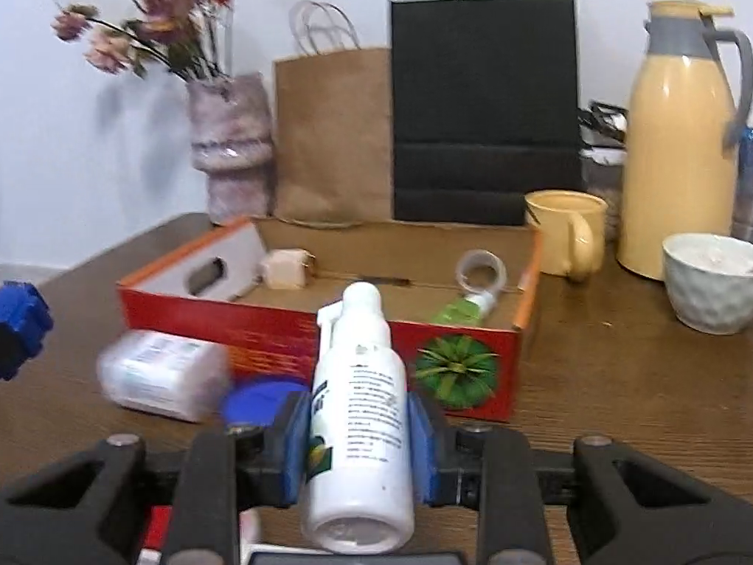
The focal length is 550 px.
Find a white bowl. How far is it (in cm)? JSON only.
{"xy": [715, 302], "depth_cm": 40.4}
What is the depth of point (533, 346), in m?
0.444
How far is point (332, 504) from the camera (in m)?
0.105
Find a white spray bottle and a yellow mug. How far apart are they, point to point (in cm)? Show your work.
White spray bottle: at (358, 496), depth ≈ 10.6 cm
Yellow mug: at (568, 219), depth ≈ 55.3 cm
Difference in the image plane ≈ 24.5 cm
Depth difference = 55.3 - 10.6 = 44.7 cm
Distance = sqrt(difference in the image plane^2 + depth difference^2) = sqrt(24.5^2 + 44.7^2) = 51.0 cm
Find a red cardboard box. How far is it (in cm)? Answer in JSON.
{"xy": [416, 262], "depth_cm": 57.6}
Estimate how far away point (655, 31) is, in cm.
49.5
